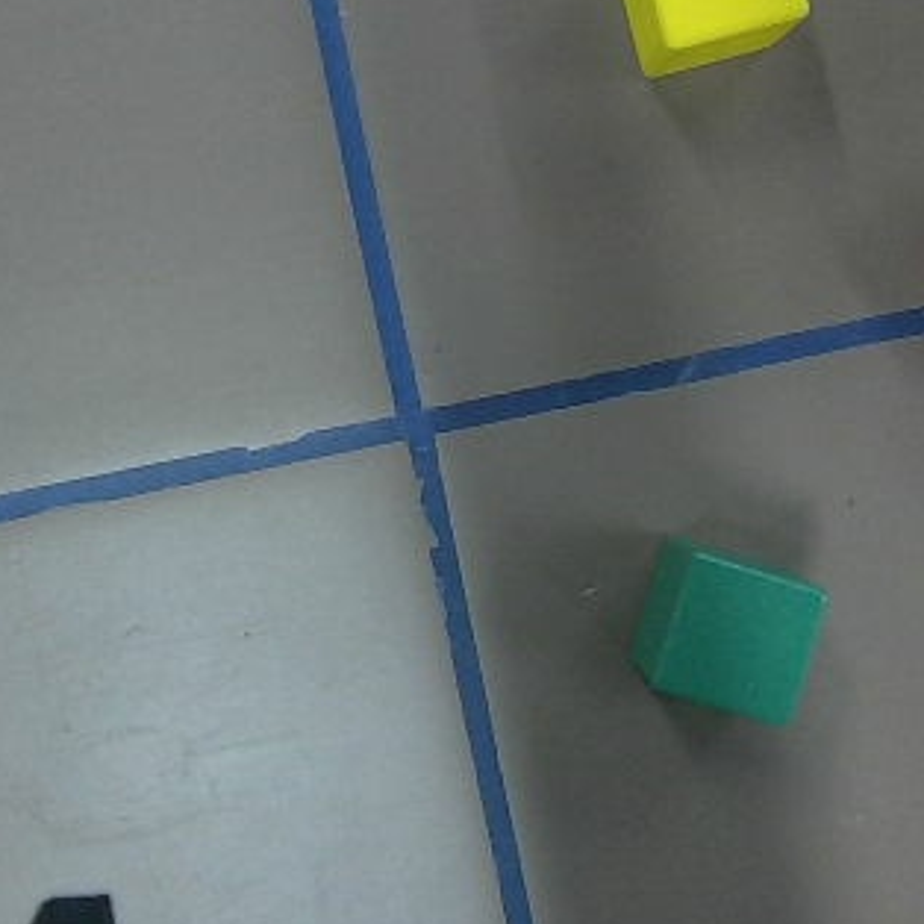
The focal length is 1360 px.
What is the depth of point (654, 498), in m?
0.49
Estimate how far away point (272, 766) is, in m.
0.51
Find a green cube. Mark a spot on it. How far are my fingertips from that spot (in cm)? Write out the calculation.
Where the fingertips would meet: pixel (522, 917), depth ≈ 16.0 cm
Green cube: pixel (734, 628), depth ≈ 46.6 cm
Forward = object depth - fingertip depth = 46.6 - 16.0 = 30.6 cm
Right of the fingertips ≈ 9.5 cm
Down from the fingertips ≈ 1.2 cm
Straight-line distance = √(forward² + right² + down²) = √(30.6² + 9.5² + 1.2²) = 32.1 cm
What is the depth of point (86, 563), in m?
0.51
